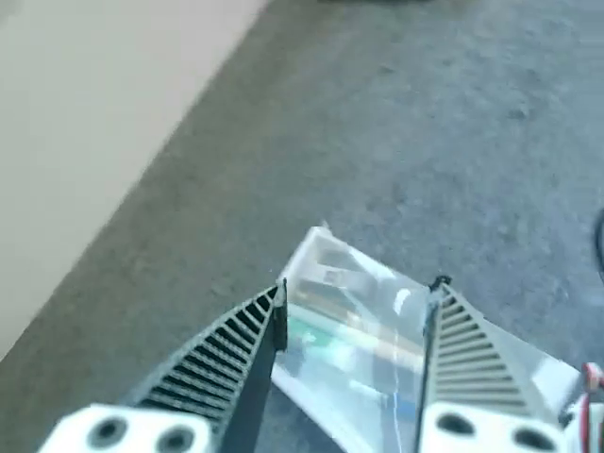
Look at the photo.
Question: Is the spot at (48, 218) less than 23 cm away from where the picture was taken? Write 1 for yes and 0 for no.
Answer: 0

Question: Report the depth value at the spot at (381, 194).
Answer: Maybe 37 cm.

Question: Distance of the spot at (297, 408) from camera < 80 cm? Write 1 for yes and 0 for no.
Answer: 1

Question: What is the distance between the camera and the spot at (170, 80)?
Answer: The spot at (170, 80) sits about 49 cm away.

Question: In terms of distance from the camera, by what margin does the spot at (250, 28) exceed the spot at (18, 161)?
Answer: That's about 12 cm.

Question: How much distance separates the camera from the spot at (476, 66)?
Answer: Around 39 cm.

